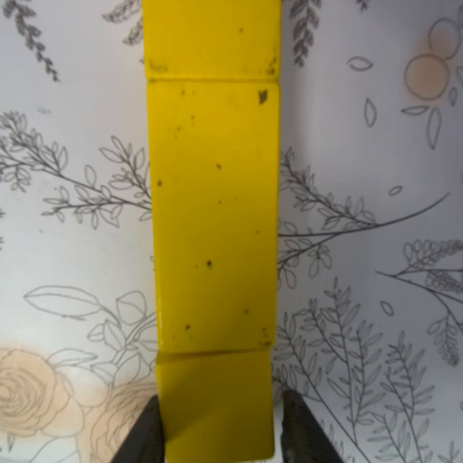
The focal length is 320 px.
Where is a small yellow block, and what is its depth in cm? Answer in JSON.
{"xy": [215, 391], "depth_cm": 8.2}
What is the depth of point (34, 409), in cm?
9.7
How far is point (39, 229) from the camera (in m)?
0.088
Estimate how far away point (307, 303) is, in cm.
9.8
